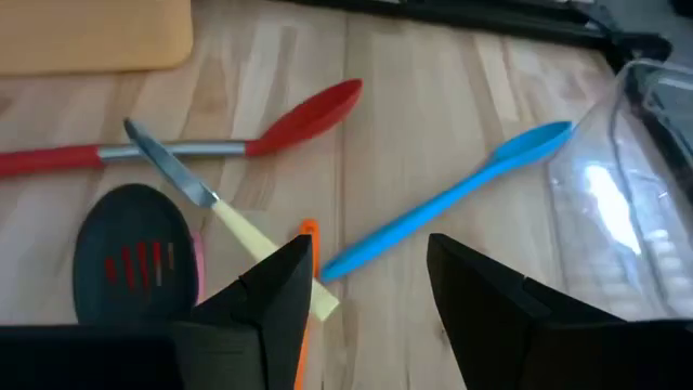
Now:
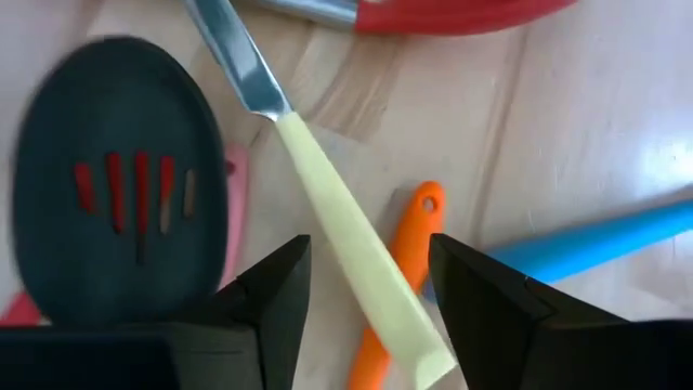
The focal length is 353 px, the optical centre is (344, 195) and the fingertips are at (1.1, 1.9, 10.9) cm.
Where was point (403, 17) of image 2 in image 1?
[271, 141]
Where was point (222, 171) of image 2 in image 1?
[188, 242]
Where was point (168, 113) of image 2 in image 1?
[155, 216]
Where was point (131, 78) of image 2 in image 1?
[135, 202]
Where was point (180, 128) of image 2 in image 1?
[162, 223]
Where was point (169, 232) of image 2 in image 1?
[162, 284]
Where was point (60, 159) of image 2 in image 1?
[97, 256]
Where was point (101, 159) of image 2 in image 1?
[119, 252]
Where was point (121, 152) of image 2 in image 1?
[130, 245]
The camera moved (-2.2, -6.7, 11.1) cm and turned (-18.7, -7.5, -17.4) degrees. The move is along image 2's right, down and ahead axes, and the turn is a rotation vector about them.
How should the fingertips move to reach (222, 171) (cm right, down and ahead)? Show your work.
In image 1: (188, 242)
Lens distortion: small
With the camera's turn undone = (188, 242) rotated by (18.7, 7.5, 17.4) degrees = (247, 86)
Shift in y = 86 − 171 = -85 px
Pixels from centre = 86 − 195 = -109 px
Depth = (focal length × move down − pixels from centre × move ahead) ÷ shift = (353 × (-6.7) − (-109) × 11.1) ÷ (-85) = (-2365.1 − (-1209.9)) ÷ (-85) = -1155.2 ÷ (-85) = 13.6 cm
Right of the camera = (x − centre x) × depth ÷ focal length = (222 − 344) × 13.6 ÷ 353 = -4.7 cm
Down from the camera = (y − centre y) × depth ÷ focal length = (171 − 195) × 13.6 ÷ 353 = -0.9 cm
Offset = (right, down, depth) − fingertips = (-4.7, -0.9, 13.6) − (1.1, 1.9, 10.9) = (-5.8, -2.8, 2.7) cm
Between the fingers? no
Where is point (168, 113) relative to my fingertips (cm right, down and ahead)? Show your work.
In image 1: (155, 216)
Lens distortion: small
With the camera's turn undone = (155, 216) rotated by (18.7, 7.5, 17.4) degrees = (221, 51)
Shift in y = 51 − 113 = -62 px
Pixels from centre = 51 − 195 = -144 px
Depth = (focal length × move down − pixels from centre × move ahead) ÷ shift = (353 × (-6.7) − (-144) × 11.1) ÷ (-62) = (-2365.1 − (-1598.4)) ÷ (-62) = -766.7 ÷ (-62) = 12.4 cm
Right of the camera = (x − centre x) × depth ÷ focal length = (168 − 344) × 12.4 ÷ 353 = -6.2 cm
Down from the camera = (y − centre y) × depth ÷ focal length = (113 − 195) × 12.4 ÷ 353 = -2.9 cm
Offset = (right, down, depth) − fingertips = (-6.2, -2.9, 12.4) − (1.1, 1.9, 10.9) = (-7.3, -4.8, 1.5) cm
Between the fingers? no
